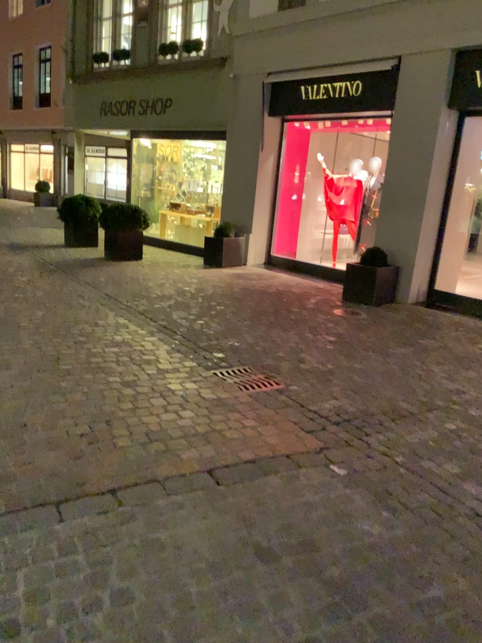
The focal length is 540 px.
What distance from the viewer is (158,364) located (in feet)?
13.7

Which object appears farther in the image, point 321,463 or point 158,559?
point 321,463

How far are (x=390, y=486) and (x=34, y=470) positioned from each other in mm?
1694

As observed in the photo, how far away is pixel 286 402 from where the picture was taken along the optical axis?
3.66 metres

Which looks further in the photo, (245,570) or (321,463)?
(321,463)

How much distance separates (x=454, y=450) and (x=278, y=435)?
1.03m

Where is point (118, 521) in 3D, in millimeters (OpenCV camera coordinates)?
(-489, 797, 2149)

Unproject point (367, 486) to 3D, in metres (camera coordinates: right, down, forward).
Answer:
(0.62, 0.80, 2.63)

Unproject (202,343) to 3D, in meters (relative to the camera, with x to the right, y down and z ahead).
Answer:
(-0.35, 0.20, 4.85)

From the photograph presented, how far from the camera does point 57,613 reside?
5.41ft

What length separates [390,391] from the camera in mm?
4020

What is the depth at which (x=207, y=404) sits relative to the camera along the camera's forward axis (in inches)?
137

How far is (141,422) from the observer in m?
3.07

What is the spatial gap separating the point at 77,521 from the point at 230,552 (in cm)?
61

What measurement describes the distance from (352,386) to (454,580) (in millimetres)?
2113

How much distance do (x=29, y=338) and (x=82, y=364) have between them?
2.30 ft

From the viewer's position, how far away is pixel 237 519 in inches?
88.5

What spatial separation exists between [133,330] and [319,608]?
3534 millimetres

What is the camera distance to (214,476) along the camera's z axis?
102 inches

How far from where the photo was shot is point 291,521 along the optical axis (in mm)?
2265
